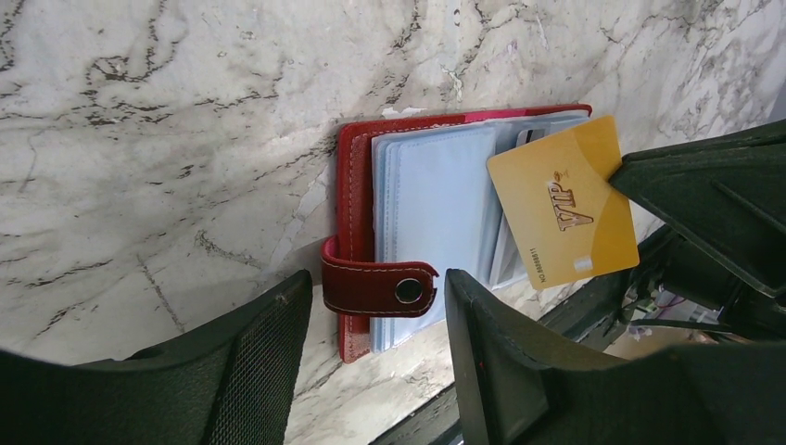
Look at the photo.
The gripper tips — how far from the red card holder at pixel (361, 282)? 15 mm.
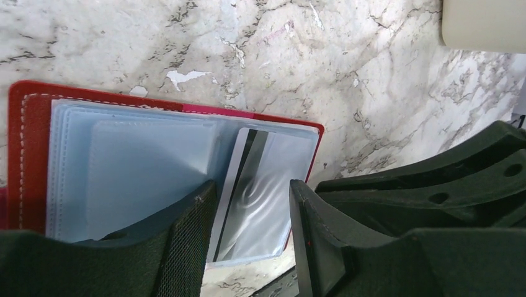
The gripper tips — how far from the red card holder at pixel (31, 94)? 101 mm.
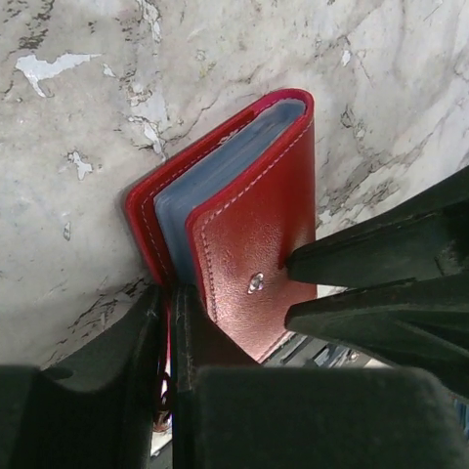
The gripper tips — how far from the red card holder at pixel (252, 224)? 38 mm.
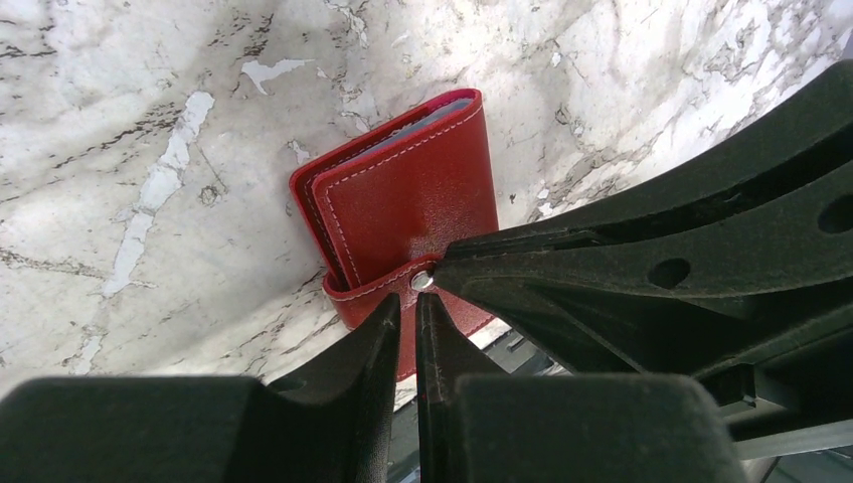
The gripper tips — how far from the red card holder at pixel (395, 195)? 36 mm.
